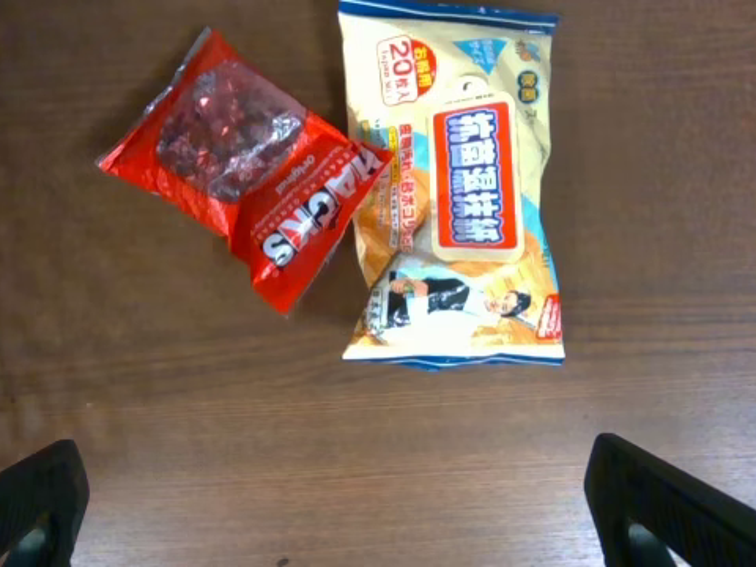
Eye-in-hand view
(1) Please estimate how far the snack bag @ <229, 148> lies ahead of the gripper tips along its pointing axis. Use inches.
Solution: about 9.2 inches
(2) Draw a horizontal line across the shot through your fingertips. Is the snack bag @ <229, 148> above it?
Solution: yes
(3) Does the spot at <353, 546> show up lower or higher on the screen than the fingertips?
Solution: lower
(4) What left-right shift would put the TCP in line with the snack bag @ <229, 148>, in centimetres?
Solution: left by 6.4 centimetres
